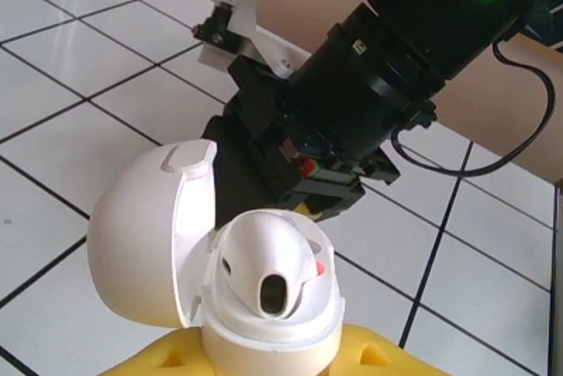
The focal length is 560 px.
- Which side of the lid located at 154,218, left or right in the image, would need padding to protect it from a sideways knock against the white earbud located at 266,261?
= right
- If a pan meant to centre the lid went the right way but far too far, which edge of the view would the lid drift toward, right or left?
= right
